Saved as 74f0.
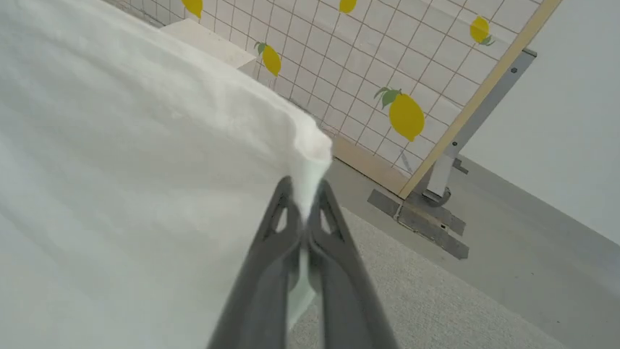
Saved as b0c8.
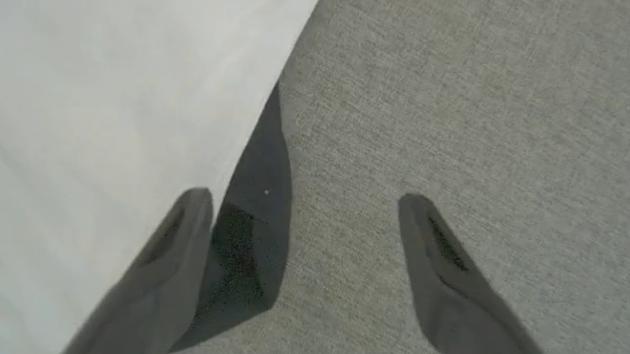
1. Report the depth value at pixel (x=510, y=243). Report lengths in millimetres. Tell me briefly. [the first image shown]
Measured from the camera, pixel (x=510, y=243) is 876 millimetres away.
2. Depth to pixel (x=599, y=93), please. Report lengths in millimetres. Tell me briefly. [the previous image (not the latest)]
Judging by eye, pixel (x=599, y=93) is 723 millimetres from the camera.
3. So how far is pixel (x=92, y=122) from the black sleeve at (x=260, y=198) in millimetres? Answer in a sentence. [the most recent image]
A straight line from pixel (x=92, y=122) to the black sleeve at (x=260, y=198) would be 66 millimetres long.
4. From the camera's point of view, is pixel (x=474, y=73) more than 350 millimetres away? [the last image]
No
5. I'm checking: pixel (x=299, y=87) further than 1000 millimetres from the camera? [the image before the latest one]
No
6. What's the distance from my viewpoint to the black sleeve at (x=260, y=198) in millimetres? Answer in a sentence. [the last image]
Judging by eye, the black sleeve at (x=260, y=198) is 169 millimetres from the camera.
